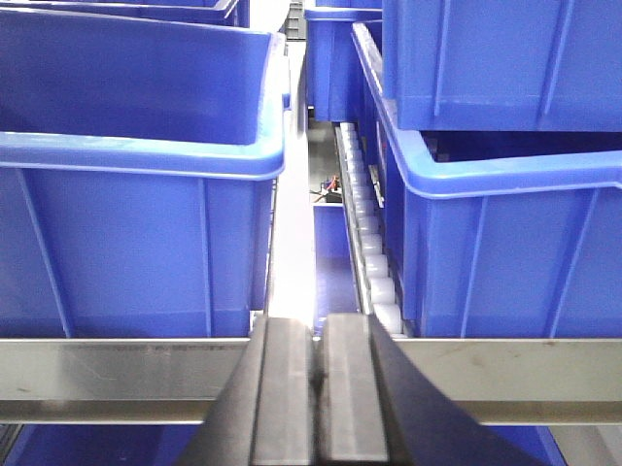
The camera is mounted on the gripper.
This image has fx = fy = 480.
**What is the range offset of point 113,80 behind point 121,400, in centimetres? Leave out the unit.**
19.7

**Does point 606,391 lie farther from the camera than point 544,250? True or false?**
true

**So how far away from us is point 542,335 in this picture, in centimetres? Leave out the unit.**
37.1

**Depth to point 18,282, please. Use centimetres. Leave out the unit.**
32.8

**camera to point 438,262 distance pls
Use centimetres. Leave out the unit.**
33.2

**How far apart, point to point, are point 113,80 and point 18,282, in centimetres? Leave out the unit.**
31.8

